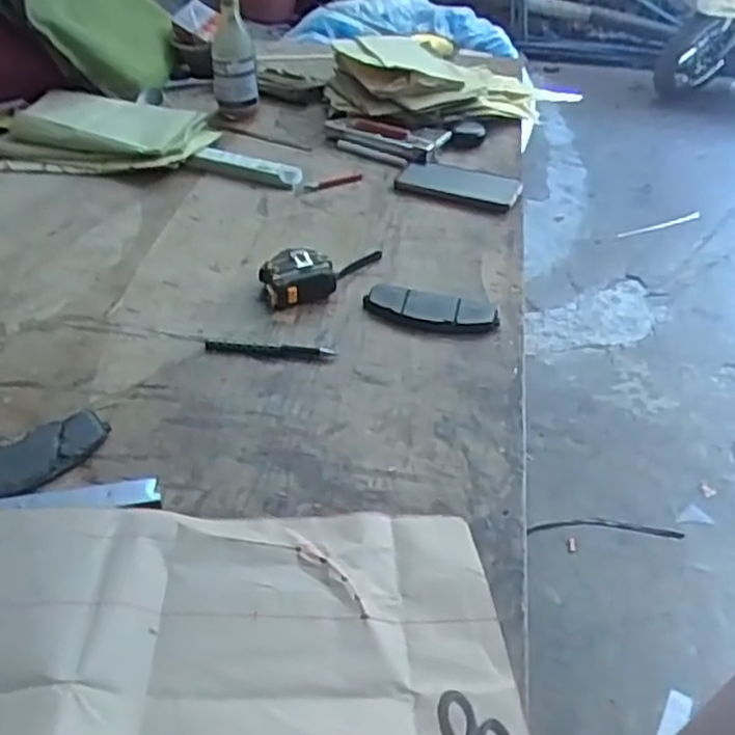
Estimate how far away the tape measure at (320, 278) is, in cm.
87.6
